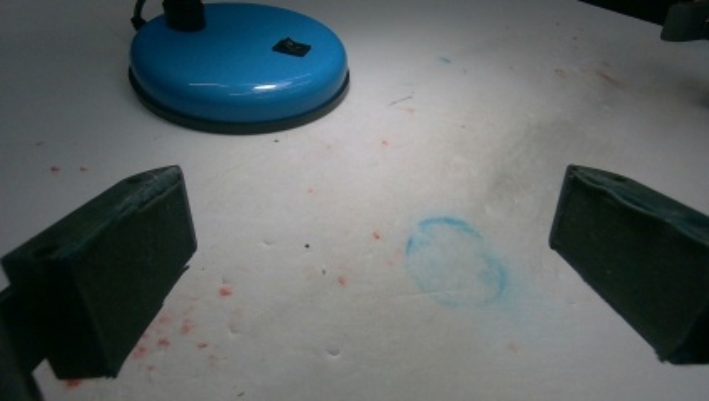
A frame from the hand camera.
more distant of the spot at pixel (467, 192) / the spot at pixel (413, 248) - The spot at pixel (467, 192).
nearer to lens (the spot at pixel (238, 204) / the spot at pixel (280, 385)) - The spot at pixel (280, 385).
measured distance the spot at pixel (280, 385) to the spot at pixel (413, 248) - 8.0 centimeters.
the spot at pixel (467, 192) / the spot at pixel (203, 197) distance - 13.6 centimeters.
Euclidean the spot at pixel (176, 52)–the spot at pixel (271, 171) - 10.0 centimeters.
